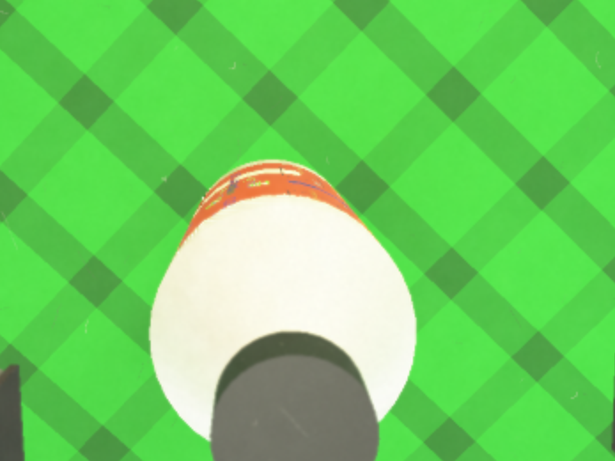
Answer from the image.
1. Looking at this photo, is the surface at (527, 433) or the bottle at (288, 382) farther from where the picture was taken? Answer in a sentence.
My answer is the surface at (527, 433).
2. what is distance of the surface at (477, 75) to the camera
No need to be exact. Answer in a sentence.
The surface at (477, 75) sits about 287 millimetres away.
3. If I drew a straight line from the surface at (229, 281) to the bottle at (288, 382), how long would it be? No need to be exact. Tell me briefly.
37 millimetres or so.
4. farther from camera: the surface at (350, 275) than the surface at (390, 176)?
no
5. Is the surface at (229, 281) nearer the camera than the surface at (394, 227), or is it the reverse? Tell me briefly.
Going with the surface at (229, 281).
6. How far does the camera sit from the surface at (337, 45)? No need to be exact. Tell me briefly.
280 millimetres from the camera.
